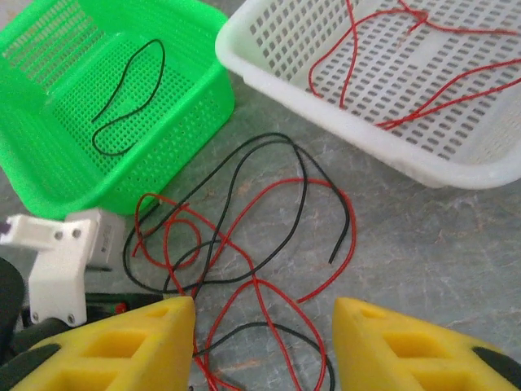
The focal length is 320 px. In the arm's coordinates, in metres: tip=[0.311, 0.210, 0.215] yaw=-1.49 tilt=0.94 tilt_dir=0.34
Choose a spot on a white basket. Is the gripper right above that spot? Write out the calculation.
White basket: at (466, 146)
Going straight down, the gripper lands at: (342, 331)
Error right in the image ~ 0.127 m
Error up in the image ~ 0.150 m
Image right, in the arm's axes = (cos(yaw), sin(yaw)) = (cos(-1.49), sin(-1.49)) = (0.081, -0.997)
Image up, in the arm's axes = (-sin(yaw), cos(yaw)) = (0.997, 0.081)
Move = error right * image right + error up * image up = 0.127 * (0.081, -0.997) + 0.150 * (0.997, 0.081) = (0.160, -0.114) m
Target = tip + move = (0.311, 0.210) + (0.160, -0.114) = (0.471, 0.096) m
Length of the move = sqrt(0.160**2 + (-0.114)**2) = 0.196 m
Lined up (within 0.02 m)? 0.196 >= 0.02, so no
